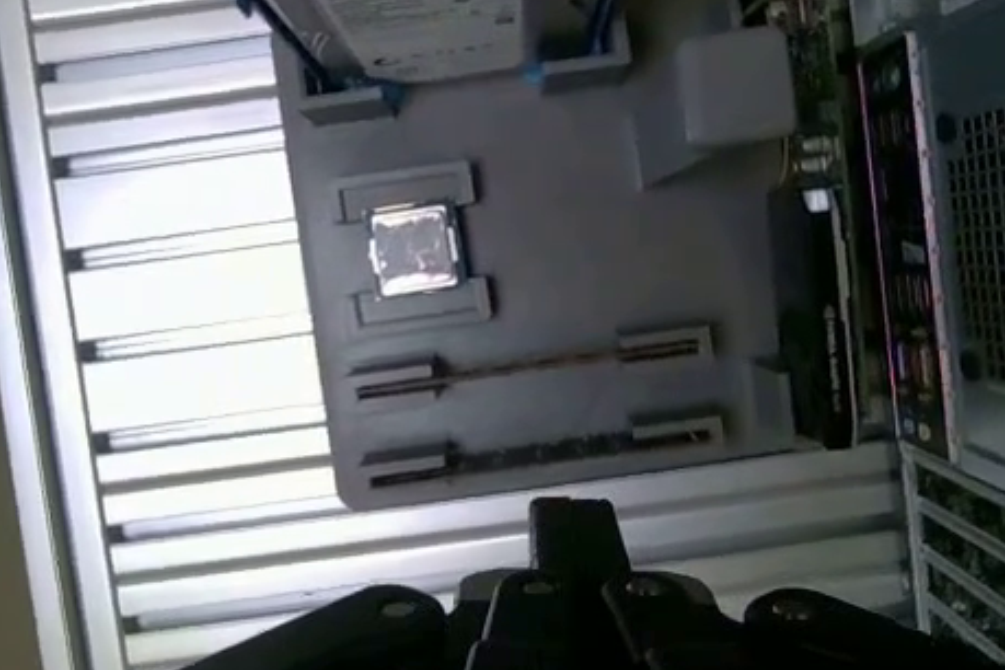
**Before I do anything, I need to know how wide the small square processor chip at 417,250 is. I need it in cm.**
about 3.7 cm

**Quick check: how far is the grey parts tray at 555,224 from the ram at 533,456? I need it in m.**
about 0.097 m

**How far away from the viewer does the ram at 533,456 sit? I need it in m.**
about 0.360 m

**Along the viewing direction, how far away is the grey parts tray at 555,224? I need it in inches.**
about 14.0 in

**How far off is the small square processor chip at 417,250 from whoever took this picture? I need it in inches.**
about 13.6 in

